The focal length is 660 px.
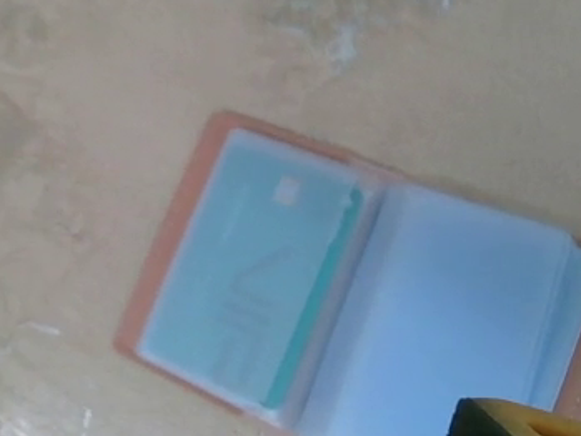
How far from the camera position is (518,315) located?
226 mm

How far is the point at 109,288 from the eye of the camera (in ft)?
0.860

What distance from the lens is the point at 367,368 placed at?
0.232 meters

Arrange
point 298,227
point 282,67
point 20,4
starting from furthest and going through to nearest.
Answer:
1. point 20,4
2. point 282,67
3. point 298,227

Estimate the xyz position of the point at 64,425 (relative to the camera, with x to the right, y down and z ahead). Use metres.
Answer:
(-0.090, 0.083, 0.255)

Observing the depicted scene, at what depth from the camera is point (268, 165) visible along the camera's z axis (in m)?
0.253

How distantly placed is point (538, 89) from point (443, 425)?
124 millimetres

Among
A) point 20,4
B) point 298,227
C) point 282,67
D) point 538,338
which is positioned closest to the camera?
point 538,338

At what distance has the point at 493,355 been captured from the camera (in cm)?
22.6

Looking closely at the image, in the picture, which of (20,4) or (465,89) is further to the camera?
(20,4)

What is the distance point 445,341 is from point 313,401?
49 millimetres

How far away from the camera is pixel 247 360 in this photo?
240mm

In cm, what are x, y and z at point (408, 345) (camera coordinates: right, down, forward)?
(3.9, 4.3, 23.1)

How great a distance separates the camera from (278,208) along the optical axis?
0.248 metres

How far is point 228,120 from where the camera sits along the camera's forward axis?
267mm

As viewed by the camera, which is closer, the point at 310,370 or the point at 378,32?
the point at 310,370

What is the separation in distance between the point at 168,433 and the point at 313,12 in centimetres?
17.7

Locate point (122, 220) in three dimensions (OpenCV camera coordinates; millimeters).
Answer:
(-70, 1, 266)

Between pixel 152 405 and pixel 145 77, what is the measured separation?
5.34 inches

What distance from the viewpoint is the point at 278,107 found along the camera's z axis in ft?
0.868

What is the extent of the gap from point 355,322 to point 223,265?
5.2cm

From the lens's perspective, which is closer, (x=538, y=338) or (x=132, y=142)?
(x=538, y=338)

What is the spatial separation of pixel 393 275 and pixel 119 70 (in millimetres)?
145
